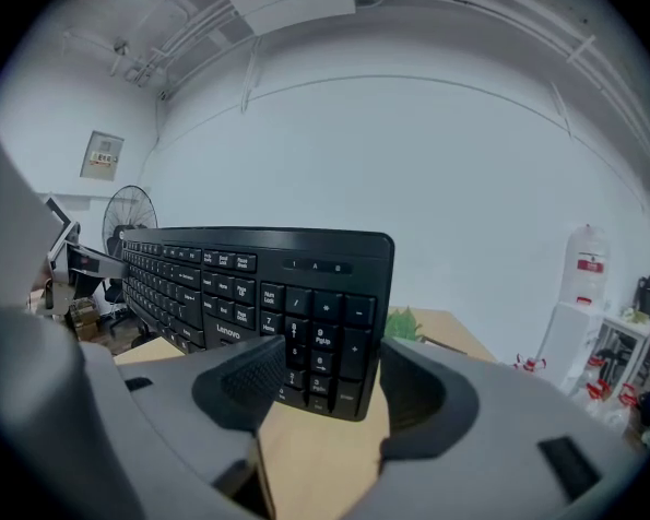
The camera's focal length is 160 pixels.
The point at (444, 264) appears at a camera distance of 67.4 cm.
Seen from the camera, the point at (418, 165) lies at a depth of 66.5 cm.
From the lens, the point at (376, 170) is about 72.5 cm away.
